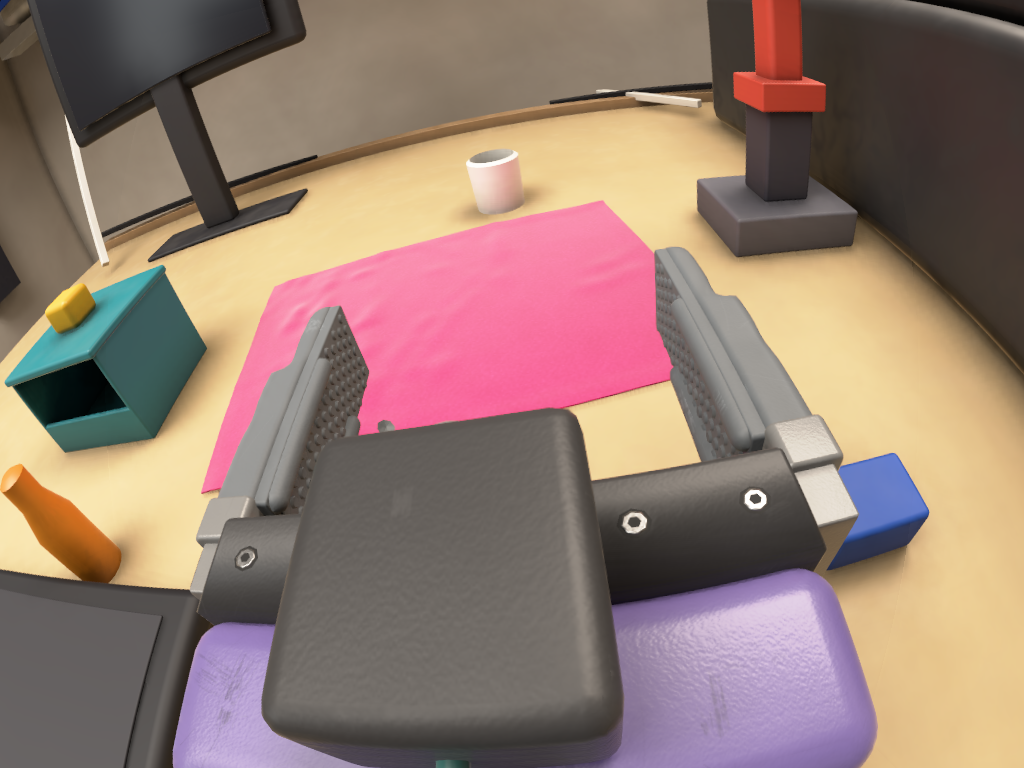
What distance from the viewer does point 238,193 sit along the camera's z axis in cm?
89.2

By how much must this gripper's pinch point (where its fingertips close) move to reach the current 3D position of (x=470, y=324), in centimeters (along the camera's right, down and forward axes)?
(-2.7, -2.2, 22.0)

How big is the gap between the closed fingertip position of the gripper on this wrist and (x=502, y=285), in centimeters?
25.9

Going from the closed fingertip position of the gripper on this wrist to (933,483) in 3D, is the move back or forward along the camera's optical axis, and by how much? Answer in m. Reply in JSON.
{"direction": "forward", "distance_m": 0.046}

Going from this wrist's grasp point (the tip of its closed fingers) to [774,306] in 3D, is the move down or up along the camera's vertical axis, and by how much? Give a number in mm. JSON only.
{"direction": "up", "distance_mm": 33}

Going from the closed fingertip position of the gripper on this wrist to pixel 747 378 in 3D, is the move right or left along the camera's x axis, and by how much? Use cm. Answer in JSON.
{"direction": "right", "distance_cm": 5.1}

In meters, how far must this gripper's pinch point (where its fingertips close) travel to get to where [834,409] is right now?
0.213

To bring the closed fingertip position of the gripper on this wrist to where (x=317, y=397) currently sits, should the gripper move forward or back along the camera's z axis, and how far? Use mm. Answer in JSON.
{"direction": "back", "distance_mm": 35}

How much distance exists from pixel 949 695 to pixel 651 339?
267 millimetres

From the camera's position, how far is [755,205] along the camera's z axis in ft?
1.246

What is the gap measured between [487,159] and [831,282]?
0.373m

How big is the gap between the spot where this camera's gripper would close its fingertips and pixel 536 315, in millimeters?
216

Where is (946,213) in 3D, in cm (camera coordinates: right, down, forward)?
(32.0, -12.6, 27.2)

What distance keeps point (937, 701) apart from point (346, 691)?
231 millimetres

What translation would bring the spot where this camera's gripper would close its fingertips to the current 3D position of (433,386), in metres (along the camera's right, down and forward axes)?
(-0.047, 0.023, 0.174)

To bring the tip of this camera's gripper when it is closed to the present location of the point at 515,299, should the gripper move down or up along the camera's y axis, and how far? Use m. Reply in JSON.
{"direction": "up", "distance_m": 0.043}

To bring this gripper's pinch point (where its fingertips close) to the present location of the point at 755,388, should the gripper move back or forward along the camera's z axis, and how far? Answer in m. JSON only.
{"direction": "back", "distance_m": 0.063}

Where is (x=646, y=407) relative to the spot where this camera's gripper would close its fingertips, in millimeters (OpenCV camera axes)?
(79, 35, 128)

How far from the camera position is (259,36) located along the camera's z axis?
1.788 ft

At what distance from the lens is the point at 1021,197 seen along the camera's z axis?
193mm
